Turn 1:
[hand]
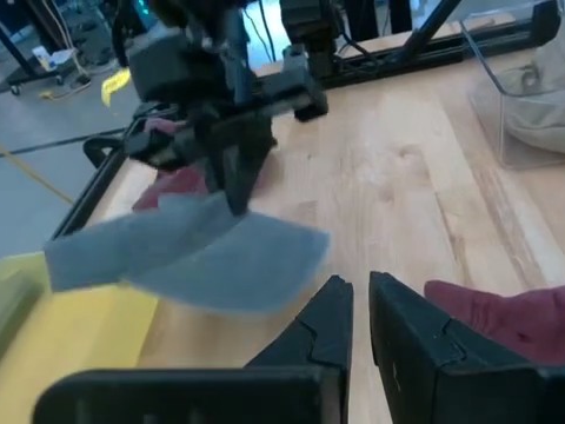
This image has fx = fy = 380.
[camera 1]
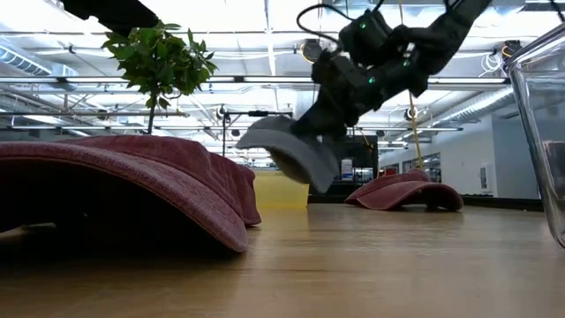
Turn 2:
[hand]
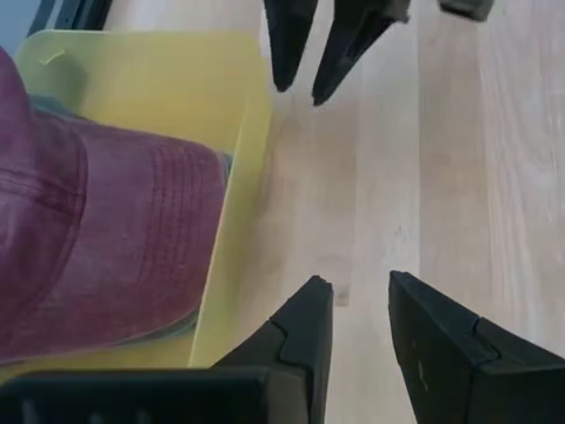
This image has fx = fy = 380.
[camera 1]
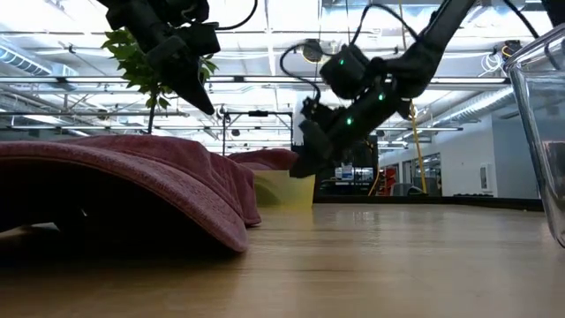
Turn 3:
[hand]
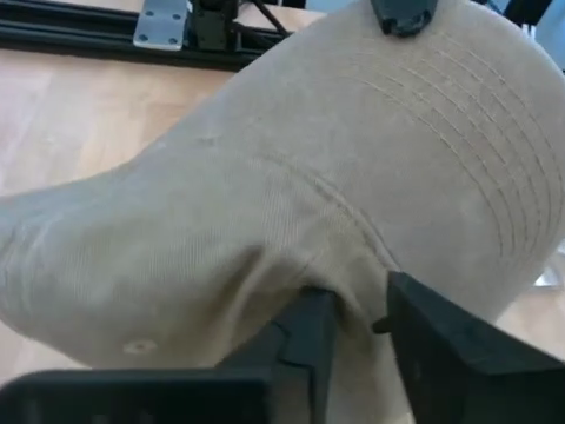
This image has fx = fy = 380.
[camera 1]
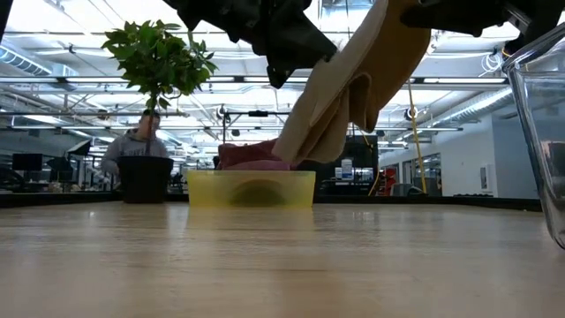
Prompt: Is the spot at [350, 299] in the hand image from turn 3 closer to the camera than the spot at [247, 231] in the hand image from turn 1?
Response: yes

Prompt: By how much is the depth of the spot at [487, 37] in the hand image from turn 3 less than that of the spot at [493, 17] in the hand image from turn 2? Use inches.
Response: 7.0 inches

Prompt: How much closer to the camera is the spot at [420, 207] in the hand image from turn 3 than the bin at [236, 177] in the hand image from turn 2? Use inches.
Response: 5.5 inches

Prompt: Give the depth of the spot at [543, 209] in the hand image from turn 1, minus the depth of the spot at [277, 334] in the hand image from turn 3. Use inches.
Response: 11.6 inches

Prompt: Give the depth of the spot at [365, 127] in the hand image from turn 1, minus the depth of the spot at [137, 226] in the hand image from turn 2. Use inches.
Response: 13.1 inches

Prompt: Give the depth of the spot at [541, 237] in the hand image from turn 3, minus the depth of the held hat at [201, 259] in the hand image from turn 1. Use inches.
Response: -6.0 inches

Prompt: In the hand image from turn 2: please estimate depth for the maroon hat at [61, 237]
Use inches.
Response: 8.1 inches

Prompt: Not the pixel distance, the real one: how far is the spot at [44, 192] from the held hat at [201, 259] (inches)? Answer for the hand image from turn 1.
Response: 106.7 inches

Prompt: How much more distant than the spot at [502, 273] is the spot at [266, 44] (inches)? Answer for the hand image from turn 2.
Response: 4.1 inches

